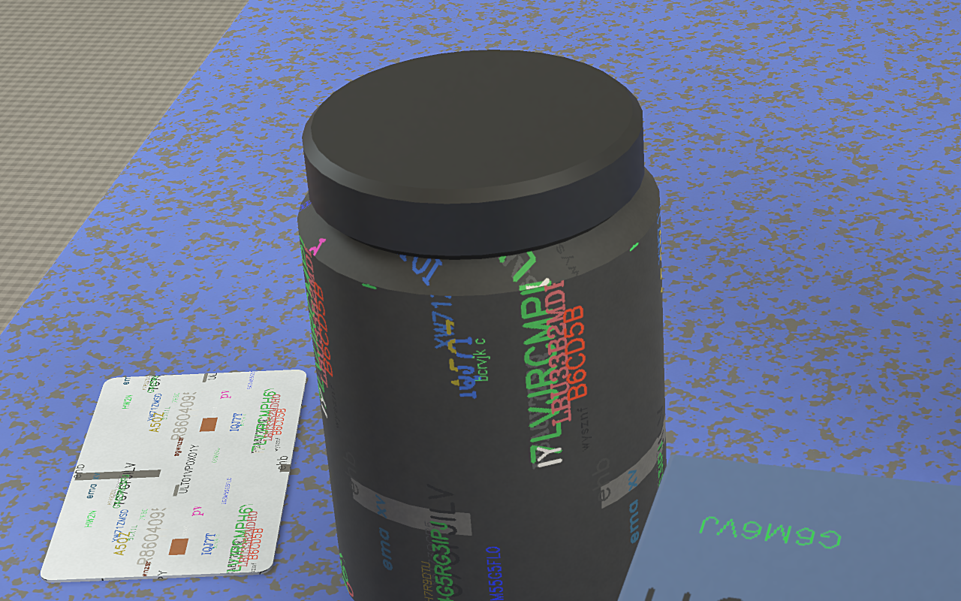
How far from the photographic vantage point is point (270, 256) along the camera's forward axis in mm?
595

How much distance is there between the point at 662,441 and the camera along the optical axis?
43.1 centimetres

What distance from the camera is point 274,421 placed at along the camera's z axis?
517 millimetres

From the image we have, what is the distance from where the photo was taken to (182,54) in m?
2.696

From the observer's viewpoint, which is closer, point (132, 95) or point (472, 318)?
point (472, 318)

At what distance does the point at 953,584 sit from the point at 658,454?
167mm

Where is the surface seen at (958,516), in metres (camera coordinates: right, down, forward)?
(0.065, 0.029, 0.276)

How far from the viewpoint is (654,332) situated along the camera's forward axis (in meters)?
0.413

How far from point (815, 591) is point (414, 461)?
152 millimetres

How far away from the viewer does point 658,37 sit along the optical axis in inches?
28.08

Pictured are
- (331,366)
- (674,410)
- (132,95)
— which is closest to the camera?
(331,366)

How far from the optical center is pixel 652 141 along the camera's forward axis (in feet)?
2.110

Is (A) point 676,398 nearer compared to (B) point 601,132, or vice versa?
(B) point 601,132

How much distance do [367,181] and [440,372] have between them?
1.57 inches

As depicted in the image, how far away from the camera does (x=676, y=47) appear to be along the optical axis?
2.313 ft

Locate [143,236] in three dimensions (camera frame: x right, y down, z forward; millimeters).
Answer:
(-101, -19, 611)
